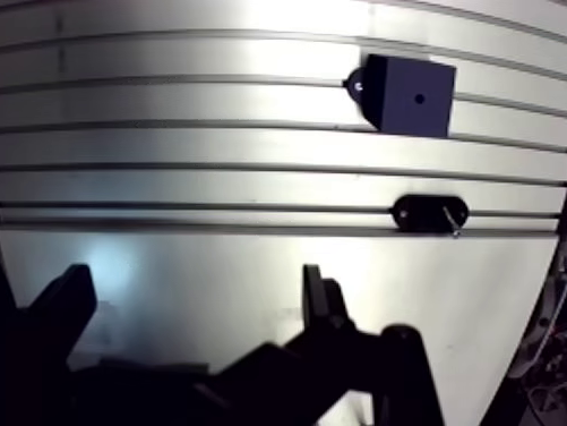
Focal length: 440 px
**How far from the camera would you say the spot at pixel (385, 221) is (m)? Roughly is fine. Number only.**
0.53

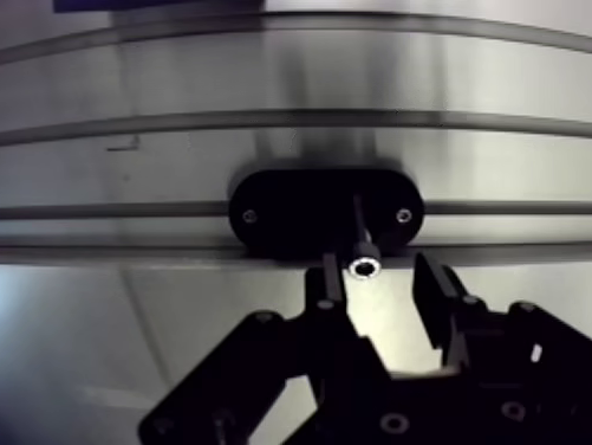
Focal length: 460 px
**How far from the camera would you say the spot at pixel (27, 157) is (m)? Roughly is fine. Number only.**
0.24

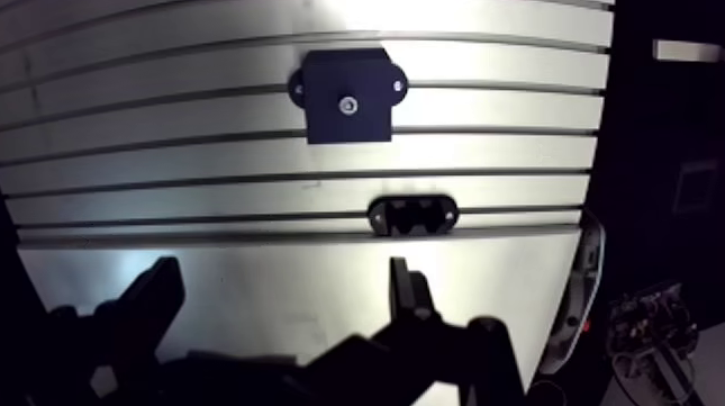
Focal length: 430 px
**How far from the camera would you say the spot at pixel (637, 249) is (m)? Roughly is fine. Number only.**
1.72

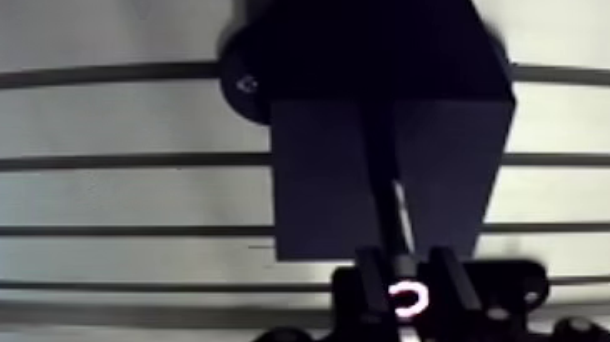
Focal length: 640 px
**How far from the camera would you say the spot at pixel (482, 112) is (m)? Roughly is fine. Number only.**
0.19

